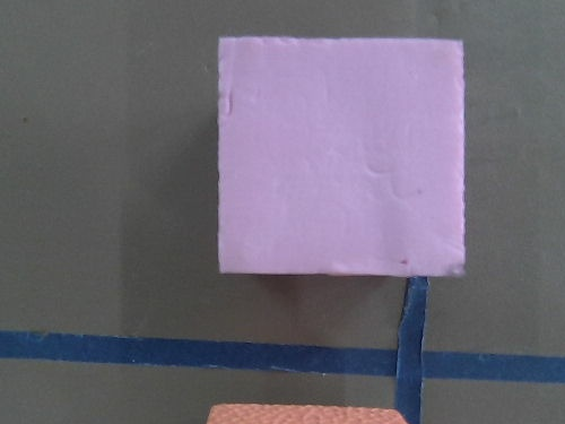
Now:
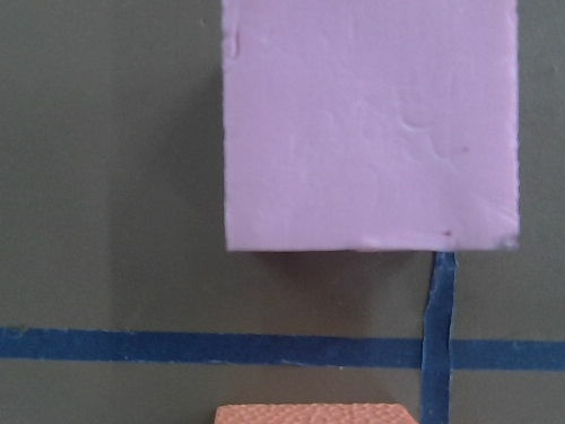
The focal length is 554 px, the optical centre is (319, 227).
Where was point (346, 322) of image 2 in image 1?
[328, 334]
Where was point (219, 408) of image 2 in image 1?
[214, 407]
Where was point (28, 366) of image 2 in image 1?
[48, 367]
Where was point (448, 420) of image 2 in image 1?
[419, 422]
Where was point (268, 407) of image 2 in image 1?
[262, 406]
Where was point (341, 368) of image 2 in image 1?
[324, 374]
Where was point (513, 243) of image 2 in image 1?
[460, 271]
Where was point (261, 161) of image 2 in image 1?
[249, 199]
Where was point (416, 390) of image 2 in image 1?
[391, 395]
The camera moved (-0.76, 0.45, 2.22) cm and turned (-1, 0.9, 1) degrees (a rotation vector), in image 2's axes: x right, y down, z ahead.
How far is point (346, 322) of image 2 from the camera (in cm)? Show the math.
Same point in image 1: (328, 334)
Lens distortion: small
Corrected for the turn = (328, 334) rotated by (1, -0.9, -1) degrees = (321, 324)
Disparity in x = 321 - 346 = -25 px
Pixels from centre = 321 - 319 = 2 px
Depth = (focal length · move right - pixels from centre · move ahead) / disparity = (554 · (-0.76) - 2 · 2.22) / (-25) = (-421.04 - 4.44) / (-25) = -425.48 / (-25) = 17.0 cm
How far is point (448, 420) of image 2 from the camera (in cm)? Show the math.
Same point in image 1: (419, 422)
Lens distortion: small
Corrected for the turn = (419, 422) rotated by (1, -0.9, -1) degrees = (413, 409)
Disparity in x = 413 - 448 = -35 px
Pixels from centre = 413 - 319 = 94 px
Depth = (focal length · move right - pixels from centre · move ahead) / disparity = (554 · (-0.76) - 94 · 2.22) / (-35) = (-421.04 - 208.68) / (-35) = -629.72 / (-35) = 18.0 cm
